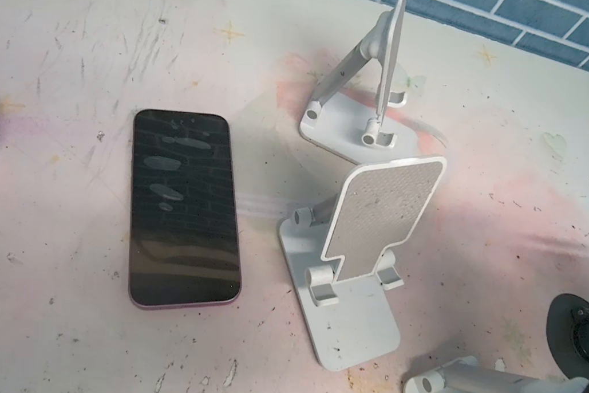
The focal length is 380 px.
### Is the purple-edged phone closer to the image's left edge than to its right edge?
yes

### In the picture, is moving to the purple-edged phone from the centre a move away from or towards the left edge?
towards

